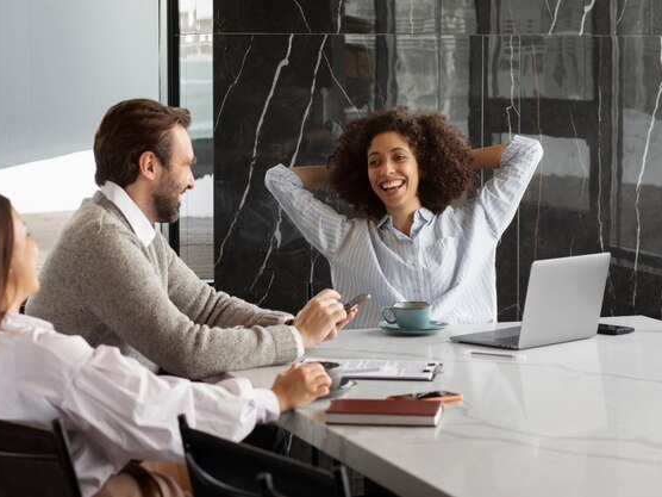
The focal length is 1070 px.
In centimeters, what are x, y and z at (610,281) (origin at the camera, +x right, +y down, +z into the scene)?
(119, 14, 456)

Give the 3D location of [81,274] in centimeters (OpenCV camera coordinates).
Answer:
(-54, 6, 230)

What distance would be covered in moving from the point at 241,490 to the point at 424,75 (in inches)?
115

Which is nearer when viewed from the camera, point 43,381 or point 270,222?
point 43,381

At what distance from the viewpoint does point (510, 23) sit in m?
4.28

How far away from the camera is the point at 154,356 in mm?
2292

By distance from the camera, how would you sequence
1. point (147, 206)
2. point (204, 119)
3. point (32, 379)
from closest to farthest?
point (32, 379) < point (147, 206) < point (204, 119)

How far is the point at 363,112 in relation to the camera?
4173 millimetres

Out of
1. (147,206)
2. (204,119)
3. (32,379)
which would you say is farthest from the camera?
(204,119)

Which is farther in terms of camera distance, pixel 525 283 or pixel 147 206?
pixel 525 283

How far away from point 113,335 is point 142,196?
36cm

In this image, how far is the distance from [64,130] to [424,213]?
1.56 m

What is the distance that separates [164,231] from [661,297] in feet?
7.04

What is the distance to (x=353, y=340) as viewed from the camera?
2768mm

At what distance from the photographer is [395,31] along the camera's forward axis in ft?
13.7

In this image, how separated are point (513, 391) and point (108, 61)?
2.53 m

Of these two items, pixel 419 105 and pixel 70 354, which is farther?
pixel 419 105

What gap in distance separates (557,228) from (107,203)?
95.9 inches

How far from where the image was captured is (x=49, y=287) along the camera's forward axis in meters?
2.37

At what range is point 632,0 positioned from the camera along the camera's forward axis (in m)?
4.40

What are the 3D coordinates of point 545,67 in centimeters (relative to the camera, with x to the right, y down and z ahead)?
(87, -73, 434)

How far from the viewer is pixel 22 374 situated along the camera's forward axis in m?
1.70

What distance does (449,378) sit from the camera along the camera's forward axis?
2.29 m
